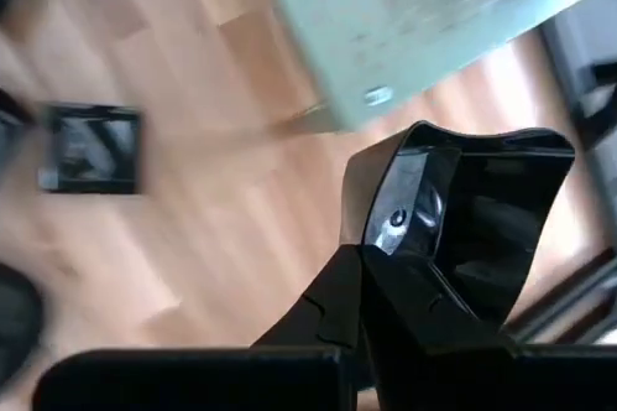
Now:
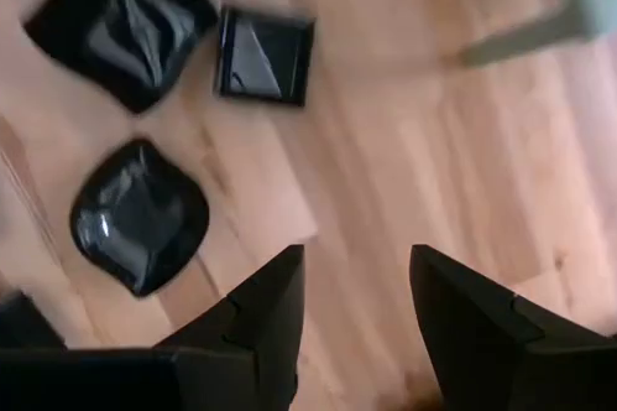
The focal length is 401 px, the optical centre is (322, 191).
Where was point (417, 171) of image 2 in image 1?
[267, 231]
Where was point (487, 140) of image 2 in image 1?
[329, 193]
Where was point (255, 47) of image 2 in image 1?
[84, 139]
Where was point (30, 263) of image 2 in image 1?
out of view
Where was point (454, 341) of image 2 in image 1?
on the gripper
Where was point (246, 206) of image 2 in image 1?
[98, 290]
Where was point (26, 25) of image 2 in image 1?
out of view
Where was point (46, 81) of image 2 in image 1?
out of view
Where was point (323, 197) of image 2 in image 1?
[178, 269]
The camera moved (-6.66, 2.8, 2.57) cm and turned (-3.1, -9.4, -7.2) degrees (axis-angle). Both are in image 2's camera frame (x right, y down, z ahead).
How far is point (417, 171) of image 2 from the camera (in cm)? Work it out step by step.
Same point in image 1: (267, 231)
Lens distortion: small
Without the rotation = (267, 231) rotated by (3.1, 9.4, 7.2) degrees = (330, 206)
Shift in x = 330 - 417 = -87 px
Pixels from centre = 330 - 322 = 8 px
Depth = (focal length * move right - pixels from centre * move ahead) / shift = (401 * (-6.66) - 8 * 2.57) / (-87) = (-2670.66 - 20.56) / (-87) = -2691.22 / (-87) = 30.9 cm
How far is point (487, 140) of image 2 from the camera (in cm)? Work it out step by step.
Same point in image 1: (329, 193)
Lens distortion: small
Without the rotation = (329, 193) rotated by (3.1, 9.4, 7.2) degrees = (397, 176)
Shift in x = 397 - 487 = -90 px
Pixels from centre = 397 - 322 = 75 px
Depth = (focal length * move right - pixels from centre * move ahead) / shift = (401 * (-6.66) - 75 * 2.57) / (-90) = (-2670.66 - 192.75) / (-90) = -2863.41 / (-90) = 31.8 cm
